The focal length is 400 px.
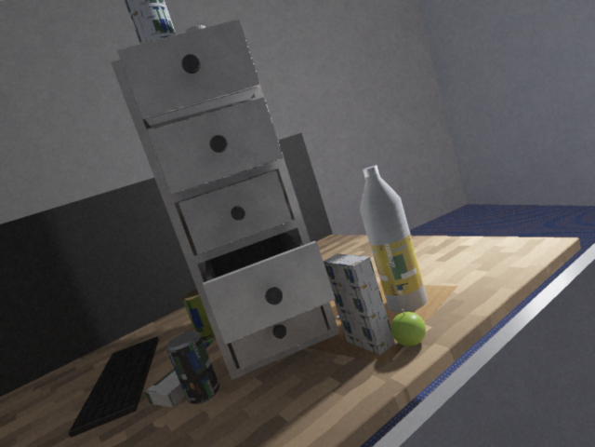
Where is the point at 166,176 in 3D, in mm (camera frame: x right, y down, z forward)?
(-206, -74, 638)

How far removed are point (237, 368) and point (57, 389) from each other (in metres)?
0.564

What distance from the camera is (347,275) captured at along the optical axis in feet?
2.382

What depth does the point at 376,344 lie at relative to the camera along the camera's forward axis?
73.0cm

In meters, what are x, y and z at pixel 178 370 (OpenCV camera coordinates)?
(-0.220, 0.271, 0.751)

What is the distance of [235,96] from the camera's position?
685mm

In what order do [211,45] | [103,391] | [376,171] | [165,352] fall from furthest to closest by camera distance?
[165,352], [103,391], [376,171], [211,45]

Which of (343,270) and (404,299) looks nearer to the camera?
(343,270)

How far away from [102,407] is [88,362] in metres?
0.382

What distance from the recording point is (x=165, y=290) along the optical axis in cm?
136.4

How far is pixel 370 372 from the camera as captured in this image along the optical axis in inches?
27.13

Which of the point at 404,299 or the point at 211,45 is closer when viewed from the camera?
the point at 211,45

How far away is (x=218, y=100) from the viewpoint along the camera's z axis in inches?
26.22

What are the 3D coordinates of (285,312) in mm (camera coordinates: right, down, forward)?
(-19, 143, 654)

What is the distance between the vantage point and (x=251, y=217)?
776 millimetres

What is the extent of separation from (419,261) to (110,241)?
37.03 inches

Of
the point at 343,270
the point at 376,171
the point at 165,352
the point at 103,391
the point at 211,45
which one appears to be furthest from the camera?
the point at 165,352

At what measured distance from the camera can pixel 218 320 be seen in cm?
62.9

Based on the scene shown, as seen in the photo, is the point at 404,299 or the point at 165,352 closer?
the point at 404,299

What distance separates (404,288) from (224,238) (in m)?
0.385

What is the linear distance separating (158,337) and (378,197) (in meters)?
0.776

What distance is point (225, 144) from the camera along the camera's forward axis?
627 mm

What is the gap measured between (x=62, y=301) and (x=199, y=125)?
869 mm
